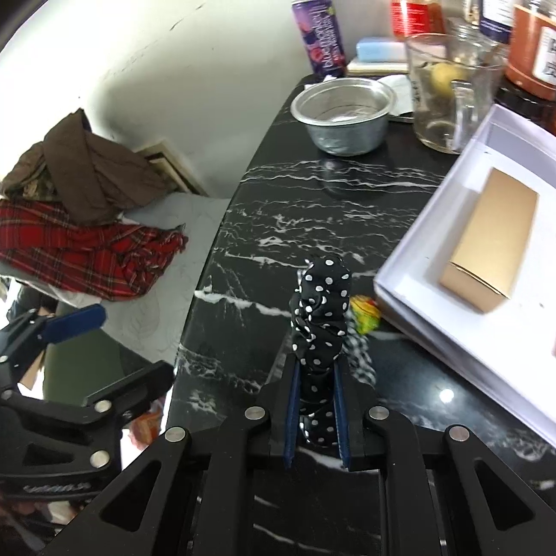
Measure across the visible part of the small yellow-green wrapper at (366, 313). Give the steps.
Real span ~ 2.4 cm
Opposite edges: (362, 295), (370, 331)
Span in the image = sqrt((370 - 362)**2 + (331 - 295)**2) = 37 px
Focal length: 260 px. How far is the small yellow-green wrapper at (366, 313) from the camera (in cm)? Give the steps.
Distance from the camera = focal length * real span / span in the image = 260 * 2.4 / 37 = 16.9 cm
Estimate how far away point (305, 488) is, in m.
0.15
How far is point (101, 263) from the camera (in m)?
0.52
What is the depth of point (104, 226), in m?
0.51
